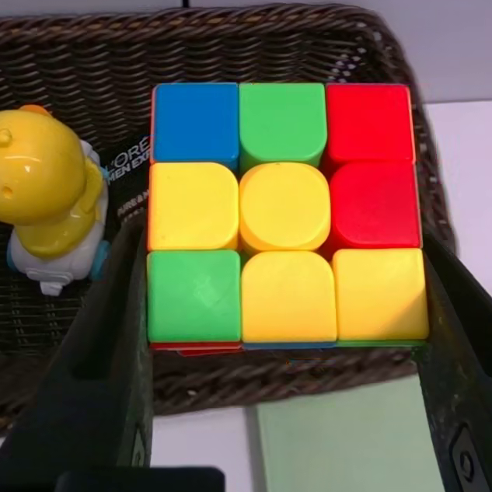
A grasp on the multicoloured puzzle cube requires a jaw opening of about 5.9 centimeters.
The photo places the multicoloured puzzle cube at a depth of 10.9 centimeters.
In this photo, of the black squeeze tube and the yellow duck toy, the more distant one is the black squeeze tube.
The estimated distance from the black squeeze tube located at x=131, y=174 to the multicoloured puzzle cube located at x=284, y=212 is 20.2 centimeters.
